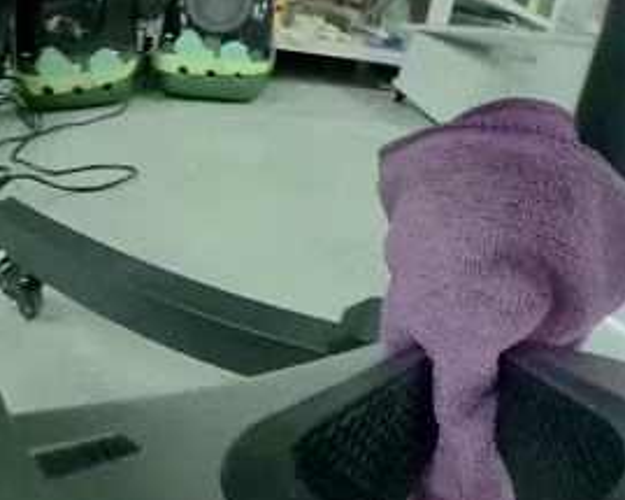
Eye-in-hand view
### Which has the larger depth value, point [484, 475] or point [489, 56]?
point [489, 56]

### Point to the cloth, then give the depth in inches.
[493, 245], 2.8 inches

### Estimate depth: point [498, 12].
63.9 inches

